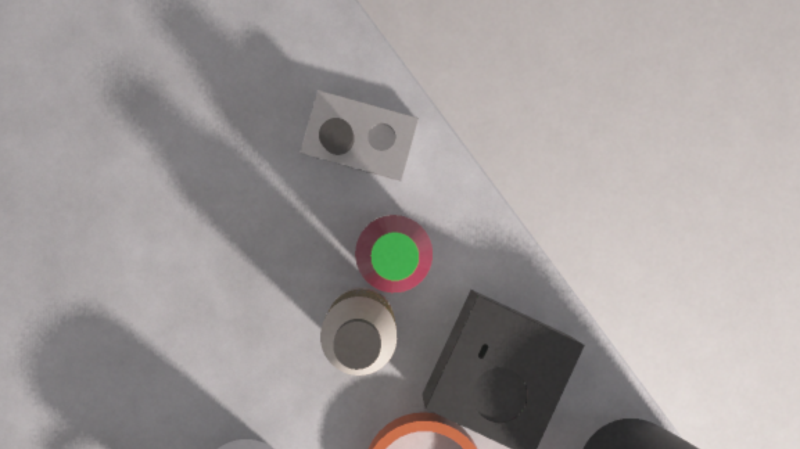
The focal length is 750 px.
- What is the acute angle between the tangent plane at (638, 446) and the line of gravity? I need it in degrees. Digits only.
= 2
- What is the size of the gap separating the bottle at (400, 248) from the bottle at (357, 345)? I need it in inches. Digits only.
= 0.3
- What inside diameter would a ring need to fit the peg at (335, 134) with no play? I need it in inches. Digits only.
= 1.0
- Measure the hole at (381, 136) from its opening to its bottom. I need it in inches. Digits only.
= 0.5
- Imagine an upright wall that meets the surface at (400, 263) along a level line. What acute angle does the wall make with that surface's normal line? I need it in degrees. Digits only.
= 0
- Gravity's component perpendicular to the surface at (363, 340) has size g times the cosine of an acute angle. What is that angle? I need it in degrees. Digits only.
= 0
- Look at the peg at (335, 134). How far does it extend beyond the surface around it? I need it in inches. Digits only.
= 1.1
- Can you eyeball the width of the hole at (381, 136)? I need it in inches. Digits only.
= 0.8
